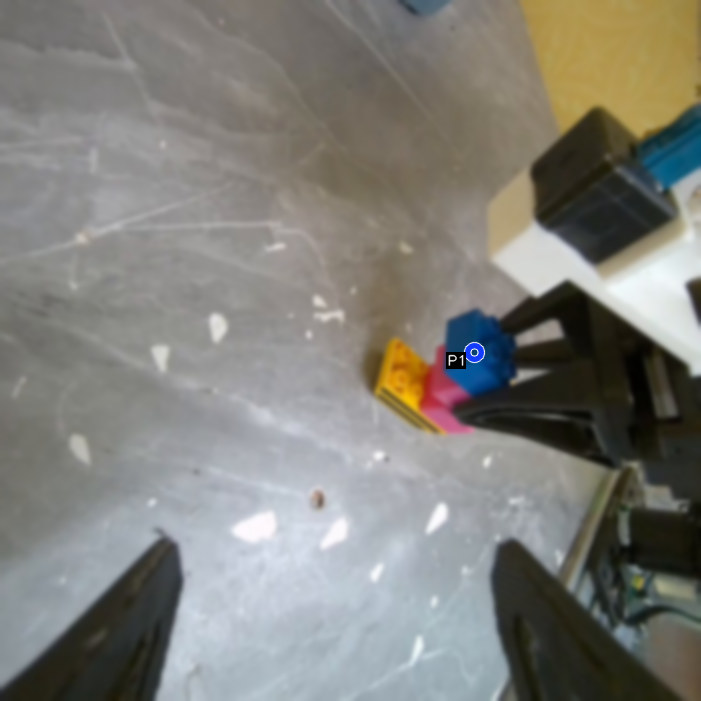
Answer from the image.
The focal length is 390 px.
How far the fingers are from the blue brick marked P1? 12.8 cm
